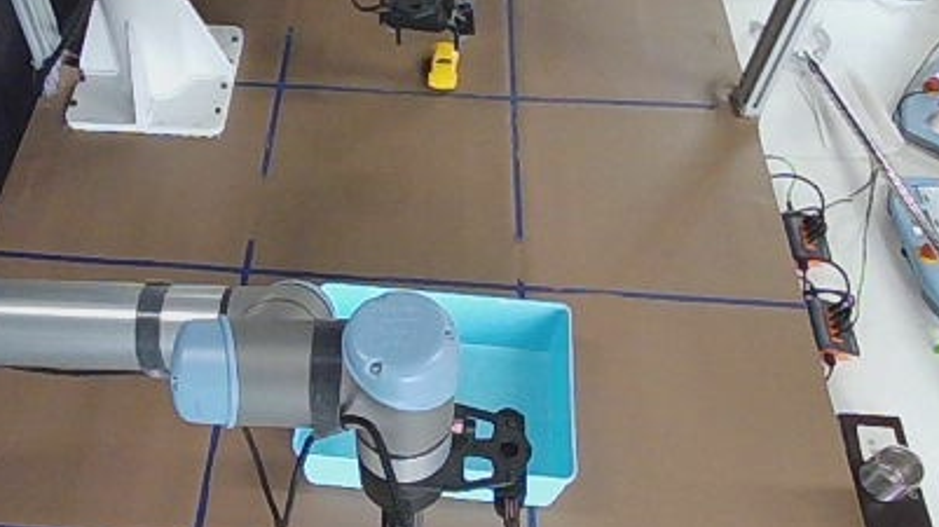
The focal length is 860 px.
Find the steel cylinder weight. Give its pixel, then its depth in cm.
(890, 474), 108.4 cm
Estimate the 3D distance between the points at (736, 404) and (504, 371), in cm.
30.3
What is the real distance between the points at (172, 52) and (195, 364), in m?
0.951
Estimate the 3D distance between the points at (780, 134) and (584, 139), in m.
0.424
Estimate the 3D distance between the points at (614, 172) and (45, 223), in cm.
88.3
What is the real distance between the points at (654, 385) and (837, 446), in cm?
23.1
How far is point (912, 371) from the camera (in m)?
1.280
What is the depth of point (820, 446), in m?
1.094
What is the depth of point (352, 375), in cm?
56.5
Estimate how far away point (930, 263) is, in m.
1.347
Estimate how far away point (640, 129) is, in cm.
142.2
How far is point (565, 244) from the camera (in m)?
1.283
